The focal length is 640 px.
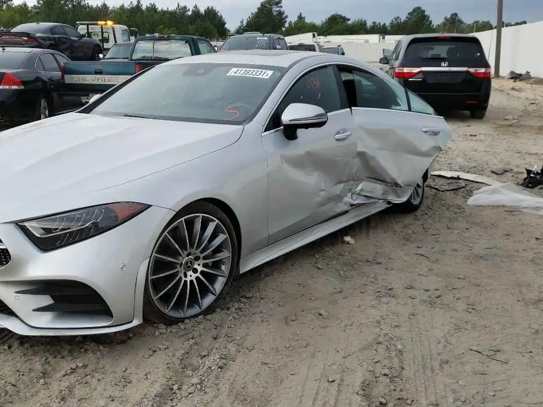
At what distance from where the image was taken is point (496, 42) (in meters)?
32.4

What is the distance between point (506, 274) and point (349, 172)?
1.42 meters

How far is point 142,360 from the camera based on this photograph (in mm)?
3443

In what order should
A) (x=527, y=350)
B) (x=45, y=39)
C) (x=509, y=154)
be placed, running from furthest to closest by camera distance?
1. (x=45, y=39)
2. (x=509, y=154)
3. (x=527, y=350)

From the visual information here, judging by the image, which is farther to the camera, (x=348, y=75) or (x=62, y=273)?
(x=348, y=75)

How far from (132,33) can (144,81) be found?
27.9 meters

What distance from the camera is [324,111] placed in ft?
15.2

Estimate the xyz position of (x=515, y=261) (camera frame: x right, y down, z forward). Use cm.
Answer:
(196, 47, 525)

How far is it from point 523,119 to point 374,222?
9.21 m

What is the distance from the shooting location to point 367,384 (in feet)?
11.0

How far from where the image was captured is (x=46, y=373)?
3.27m

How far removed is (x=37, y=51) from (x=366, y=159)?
348 inches

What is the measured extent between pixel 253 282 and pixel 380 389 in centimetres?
150

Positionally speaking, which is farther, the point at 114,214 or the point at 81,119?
the point at 81,119

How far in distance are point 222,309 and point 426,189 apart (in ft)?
13.7

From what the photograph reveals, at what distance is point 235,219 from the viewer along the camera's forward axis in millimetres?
4047

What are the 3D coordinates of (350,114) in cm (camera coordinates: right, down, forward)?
(64, -73, 527)

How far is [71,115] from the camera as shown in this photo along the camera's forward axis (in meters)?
4.92

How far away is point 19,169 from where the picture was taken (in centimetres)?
355

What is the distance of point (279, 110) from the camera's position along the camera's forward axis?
452 cm

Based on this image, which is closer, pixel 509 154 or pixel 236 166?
pixel 236 166

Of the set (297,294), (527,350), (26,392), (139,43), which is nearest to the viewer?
(26,392)

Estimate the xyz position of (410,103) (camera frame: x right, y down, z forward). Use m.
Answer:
(1.30, -0.94, 6.13)
